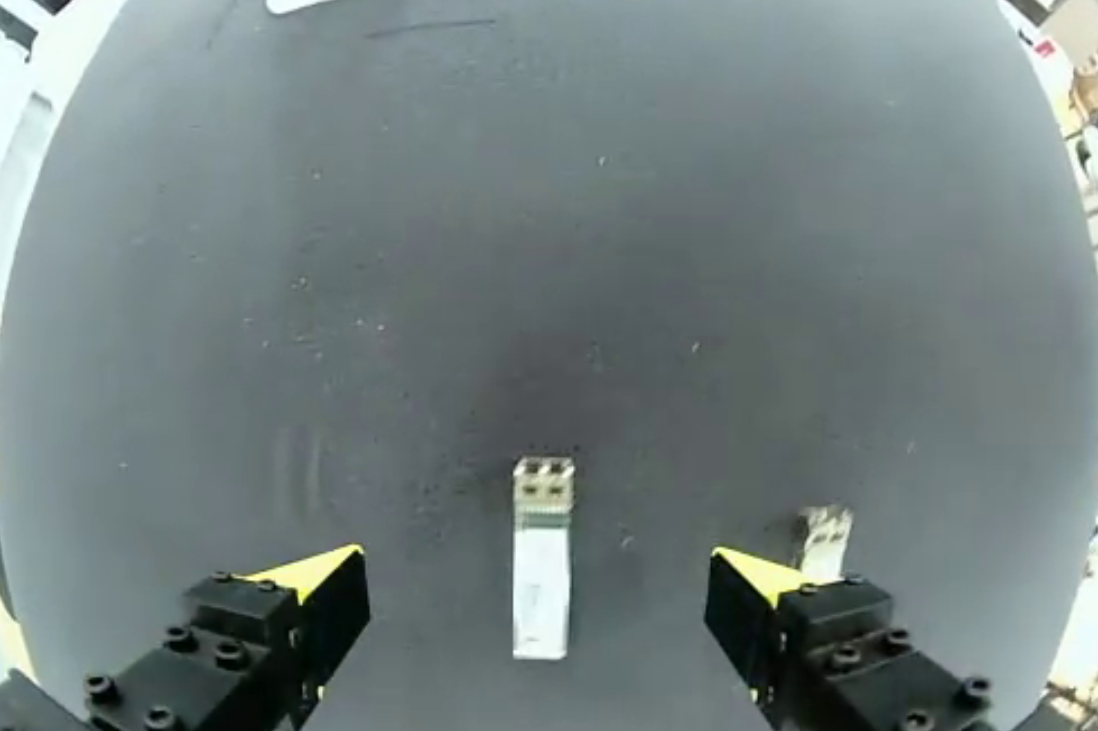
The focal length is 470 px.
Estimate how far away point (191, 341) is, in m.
0.138
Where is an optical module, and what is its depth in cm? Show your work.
Position in the image: (543, 559)
Opposite edges: (514, 557), (570, 559)
Size in the image = √((570 − 514)² + (559 − 557)²) = 56 px
Actual size ≈ 1.5 cm
Distance from the camera = focal length × actual size ÷ size in the image = 470 × 1.5 ÷ 56 = 12.6 cm
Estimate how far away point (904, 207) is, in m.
0.122
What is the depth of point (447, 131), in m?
0.135
